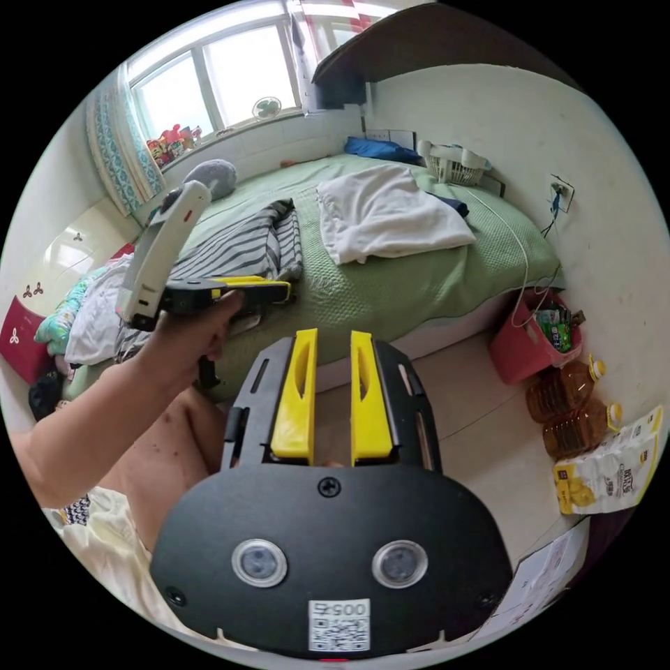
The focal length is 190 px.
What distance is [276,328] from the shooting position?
0.288m

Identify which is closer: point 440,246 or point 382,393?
point 382,393

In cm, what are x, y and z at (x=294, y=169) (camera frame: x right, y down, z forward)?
(-24.6, -96.5, 85.5)

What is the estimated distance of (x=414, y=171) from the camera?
543 millimetres

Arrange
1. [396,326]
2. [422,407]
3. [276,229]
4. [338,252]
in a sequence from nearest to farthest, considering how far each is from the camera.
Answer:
[422,407], [338,252], [396,326], [276,229]

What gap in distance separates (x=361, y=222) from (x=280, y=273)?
0.573ft

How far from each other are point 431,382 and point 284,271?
0.611 meters

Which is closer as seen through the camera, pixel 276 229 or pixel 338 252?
pixel 338 252

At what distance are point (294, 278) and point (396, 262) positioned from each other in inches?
6.58

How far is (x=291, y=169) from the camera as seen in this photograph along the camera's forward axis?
872 millimetres

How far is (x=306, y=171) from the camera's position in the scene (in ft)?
2.508

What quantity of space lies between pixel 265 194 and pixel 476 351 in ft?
3.402

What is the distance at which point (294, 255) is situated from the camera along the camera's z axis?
31.0 centimetres

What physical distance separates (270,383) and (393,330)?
27.4 centimetres

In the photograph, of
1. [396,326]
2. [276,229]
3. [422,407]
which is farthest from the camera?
[276,229]

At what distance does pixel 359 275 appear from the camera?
0.298 m

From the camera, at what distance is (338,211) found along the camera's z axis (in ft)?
1.149

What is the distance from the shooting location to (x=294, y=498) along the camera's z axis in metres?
0.041

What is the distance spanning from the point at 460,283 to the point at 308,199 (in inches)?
17.51

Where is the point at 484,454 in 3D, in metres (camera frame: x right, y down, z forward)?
(0.505, 0.399, 0.480)

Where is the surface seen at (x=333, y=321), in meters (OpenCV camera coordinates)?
(-0.007, -0.026, 0.297)

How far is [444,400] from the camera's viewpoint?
604mm
